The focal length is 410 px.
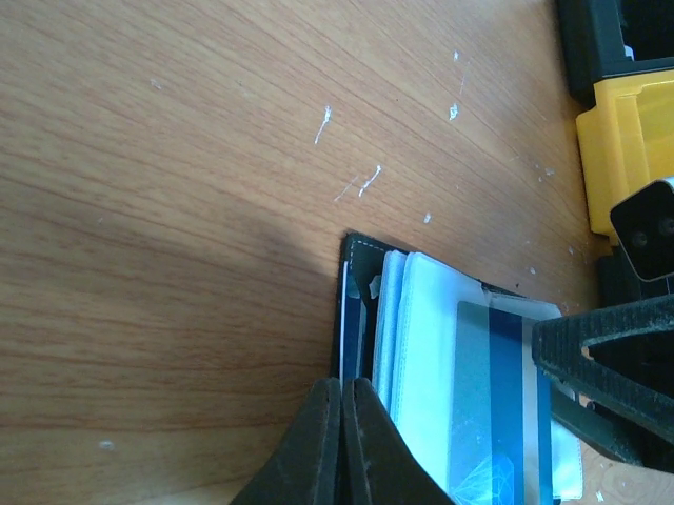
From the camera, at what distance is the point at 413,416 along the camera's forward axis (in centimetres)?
14.5

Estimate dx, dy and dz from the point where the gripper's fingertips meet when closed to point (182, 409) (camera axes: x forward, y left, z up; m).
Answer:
(0.013, 0.041, -0.006)

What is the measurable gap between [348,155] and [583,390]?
0.119 m

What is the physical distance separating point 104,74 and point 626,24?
0.506 m

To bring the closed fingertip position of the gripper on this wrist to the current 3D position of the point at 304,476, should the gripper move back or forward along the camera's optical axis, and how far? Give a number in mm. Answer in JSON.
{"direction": "back", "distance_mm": 39}

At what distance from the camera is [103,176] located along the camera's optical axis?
10.5cm

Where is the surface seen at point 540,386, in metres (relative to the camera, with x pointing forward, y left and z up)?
(0.181, -0.092, -0.059)

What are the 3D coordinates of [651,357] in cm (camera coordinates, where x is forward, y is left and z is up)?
(18.7, -14.6, -4.7)

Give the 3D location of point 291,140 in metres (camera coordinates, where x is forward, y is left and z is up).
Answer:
(0.147, 0.015, 0.040)

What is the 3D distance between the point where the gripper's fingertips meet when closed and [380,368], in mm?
52

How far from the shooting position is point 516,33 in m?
0.295

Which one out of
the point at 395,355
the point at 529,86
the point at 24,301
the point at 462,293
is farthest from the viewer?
the point at 529,86

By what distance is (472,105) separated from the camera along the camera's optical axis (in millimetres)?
236

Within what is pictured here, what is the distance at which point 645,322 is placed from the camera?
13.8cm

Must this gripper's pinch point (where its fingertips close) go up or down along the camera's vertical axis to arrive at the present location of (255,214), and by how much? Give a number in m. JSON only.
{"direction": "up", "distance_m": 0.048}

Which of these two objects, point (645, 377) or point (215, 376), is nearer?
point (215, 376)

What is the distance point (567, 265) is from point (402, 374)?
0.204 meters

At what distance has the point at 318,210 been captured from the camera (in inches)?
5.89

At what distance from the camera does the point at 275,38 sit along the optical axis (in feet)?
0.490

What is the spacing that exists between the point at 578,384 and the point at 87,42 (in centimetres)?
18.1

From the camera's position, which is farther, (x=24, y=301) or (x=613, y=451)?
(x=613, y=451)

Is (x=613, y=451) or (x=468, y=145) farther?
(x=468, y=145)

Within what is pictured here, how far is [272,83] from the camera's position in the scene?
14.5cm

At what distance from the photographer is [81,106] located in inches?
4.11

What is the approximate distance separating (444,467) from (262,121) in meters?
0.141

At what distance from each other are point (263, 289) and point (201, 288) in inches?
0.80

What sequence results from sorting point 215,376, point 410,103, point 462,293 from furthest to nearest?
point 410,103, point 462,293, point 215,376
